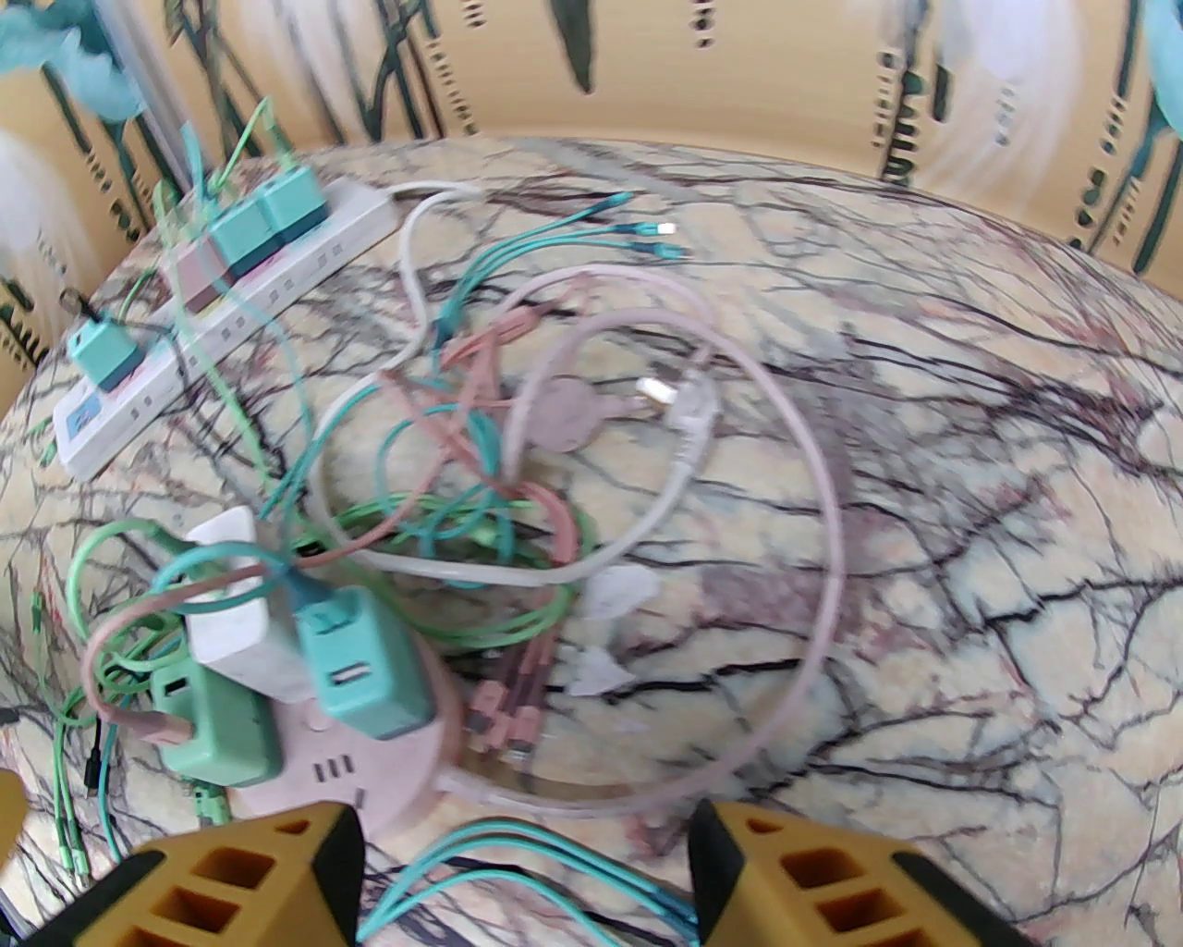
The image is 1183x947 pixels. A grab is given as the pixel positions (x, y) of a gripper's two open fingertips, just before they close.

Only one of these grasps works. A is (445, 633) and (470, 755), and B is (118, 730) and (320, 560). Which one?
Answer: B

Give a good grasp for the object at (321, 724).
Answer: [[151, 769], [153, 624]]

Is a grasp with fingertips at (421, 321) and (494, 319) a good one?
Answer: Yes

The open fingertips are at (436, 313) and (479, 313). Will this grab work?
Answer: Yes

